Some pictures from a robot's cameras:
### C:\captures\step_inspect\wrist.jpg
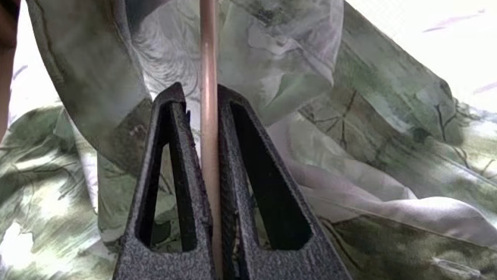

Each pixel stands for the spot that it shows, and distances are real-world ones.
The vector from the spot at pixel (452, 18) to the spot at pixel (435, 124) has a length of 10.2 centimetres.
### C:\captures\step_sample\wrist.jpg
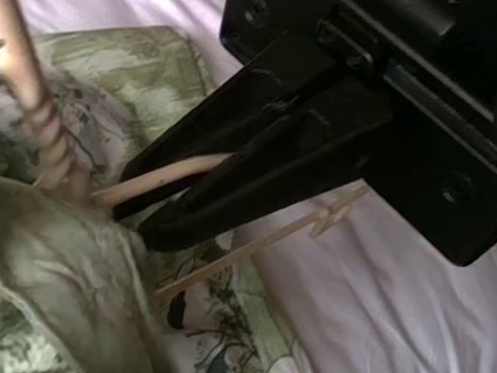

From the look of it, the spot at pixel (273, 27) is 21.5 centimetres from the camera.
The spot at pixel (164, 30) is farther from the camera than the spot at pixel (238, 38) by 21.4 centimetres.
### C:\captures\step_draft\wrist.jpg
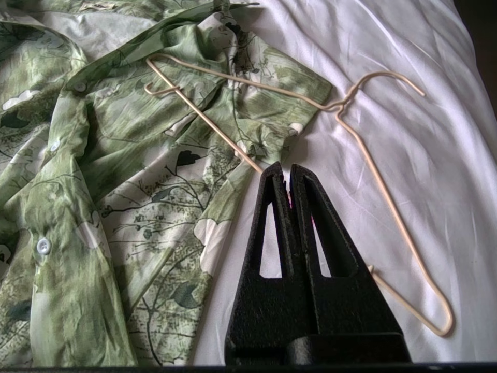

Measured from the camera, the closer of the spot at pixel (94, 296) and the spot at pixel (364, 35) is the spot at pixel (94, 296).
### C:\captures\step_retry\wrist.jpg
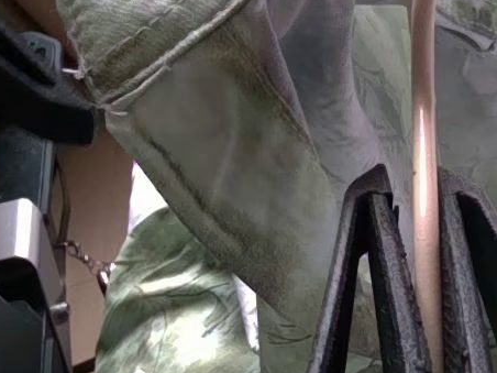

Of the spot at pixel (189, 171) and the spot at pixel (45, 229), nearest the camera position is the spot at pixel (189, 171).
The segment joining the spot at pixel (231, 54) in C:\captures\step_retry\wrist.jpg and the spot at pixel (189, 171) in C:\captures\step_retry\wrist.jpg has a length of 2.9 centimetres.
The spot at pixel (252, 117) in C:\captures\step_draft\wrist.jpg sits 35.4 centimetres from the camera.
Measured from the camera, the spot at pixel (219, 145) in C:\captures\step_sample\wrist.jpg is 17.7 centimetres away.
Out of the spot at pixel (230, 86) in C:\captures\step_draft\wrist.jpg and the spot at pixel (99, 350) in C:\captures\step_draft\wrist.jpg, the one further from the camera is the spot at pixel (230, 86) in C:\captures\step_draft\wrist.jpg.
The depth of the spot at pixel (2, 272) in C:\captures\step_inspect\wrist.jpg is 35.3 centimetres.
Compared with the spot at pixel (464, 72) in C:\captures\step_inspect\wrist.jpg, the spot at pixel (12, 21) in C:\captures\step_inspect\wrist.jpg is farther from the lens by 122.7 centimetres.
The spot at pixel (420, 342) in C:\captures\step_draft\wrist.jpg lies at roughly 23.2 centimetres from the camera.
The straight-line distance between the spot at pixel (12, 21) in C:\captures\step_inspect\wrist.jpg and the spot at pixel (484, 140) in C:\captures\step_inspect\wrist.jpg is 163.6 centimetres.
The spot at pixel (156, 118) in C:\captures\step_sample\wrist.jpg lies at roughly 43.8 centimetres from the camera.
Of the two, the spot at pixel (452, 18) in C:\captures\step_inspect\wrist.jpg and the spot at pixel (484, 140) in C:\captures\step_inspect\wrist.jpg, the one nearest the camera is the spot at pixel (484, 140) in C:\captures\step_inspect\wrist.jpg.
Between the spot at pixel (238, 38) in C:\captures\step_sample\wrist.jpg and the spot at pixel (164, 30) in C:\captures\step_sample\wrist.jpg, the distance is 22.5 centimetres.
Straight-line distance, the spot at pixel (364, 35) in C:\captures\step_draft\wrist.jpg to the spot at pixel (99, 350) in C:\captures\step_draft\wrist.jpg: 44.9 centimetres.
